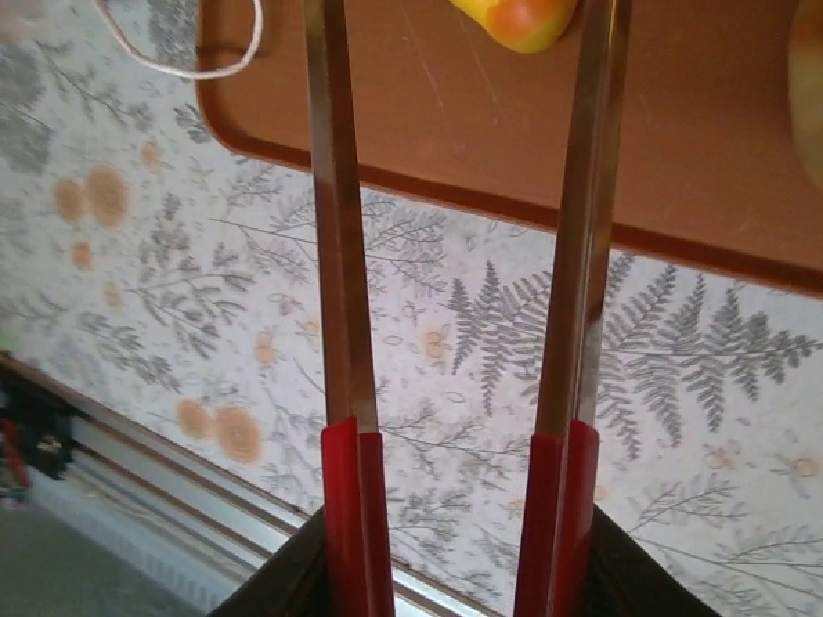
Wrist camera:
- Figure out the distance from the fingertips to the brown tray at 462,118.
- 19.4 centimetres from the fingertips.
